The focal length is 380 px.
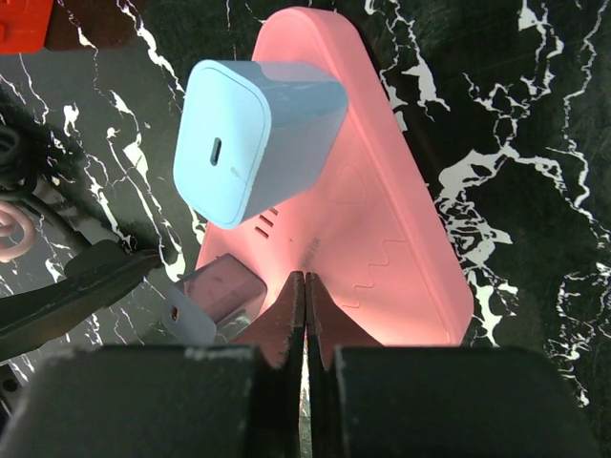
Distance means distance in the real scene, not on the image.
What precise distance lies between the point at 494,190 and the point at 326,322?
0.098 metres

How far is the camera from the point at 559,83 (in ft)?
0.413

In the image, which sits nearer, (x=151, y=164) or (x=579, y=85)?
(x=579, y=85)

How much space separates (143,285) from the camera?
0.868 feet

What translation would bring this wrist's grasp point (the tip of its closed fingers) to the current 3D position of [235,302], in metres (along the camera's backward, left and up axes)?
(-0.004, 0.028, -0.009)

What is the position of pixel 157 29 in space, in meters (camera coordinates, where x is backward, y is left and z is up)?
(-0.171, 0.070, 0.094)

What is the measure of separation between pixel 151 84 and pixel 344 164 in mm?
120

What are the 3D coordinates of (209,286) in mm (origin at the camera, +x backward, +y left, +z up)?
(-153, 41, -22)

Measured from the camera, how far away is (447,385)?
3.1cm

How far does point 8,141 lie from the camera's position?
234 mm

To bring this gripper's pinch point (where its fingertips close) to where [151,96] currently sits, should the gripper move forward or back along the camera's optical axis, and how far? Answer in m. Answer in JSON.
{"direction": "forward", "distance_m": 0.040}

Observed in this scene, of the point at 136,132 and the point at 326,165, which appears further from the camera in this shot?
the point at 136,132

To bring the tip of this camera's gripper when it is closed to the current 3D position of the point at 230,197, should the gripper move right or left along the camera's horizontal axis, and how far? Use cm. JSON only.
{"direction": "left", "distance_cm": 1.9}

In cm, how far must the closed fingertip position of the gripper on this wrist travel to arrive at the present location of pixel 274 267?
1.8

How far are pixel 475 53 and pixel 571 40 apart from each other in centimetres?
2.8

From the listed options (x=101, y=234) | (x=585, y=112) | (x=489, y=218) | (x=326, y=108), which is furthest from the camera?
(x=101, y=234)

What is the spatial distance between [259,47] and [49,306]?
116mm

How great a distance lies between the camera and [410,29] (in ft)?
0.441

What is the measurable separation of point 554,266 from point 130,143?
219 mm

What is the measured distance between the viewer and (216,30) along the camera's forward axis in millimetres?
161

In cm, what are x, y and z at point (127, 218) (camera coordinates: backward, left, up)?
(-23.8, 11.6, 1.0)

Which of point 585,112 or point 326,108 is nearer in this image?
point 326,108

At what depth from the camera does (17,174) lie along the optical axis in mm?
229

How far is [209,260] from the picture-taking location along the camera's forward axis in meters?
0.182

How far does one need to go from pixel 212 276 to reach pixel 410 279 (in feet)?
0.268

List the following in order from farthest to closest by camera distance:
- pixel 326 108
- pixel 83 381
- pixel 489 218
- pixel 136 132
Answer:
1. pixel 136 132
2. pixel 489 218
3. pixel 326 108
4. pixel 83 381

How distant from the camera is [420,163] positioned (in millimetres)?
155
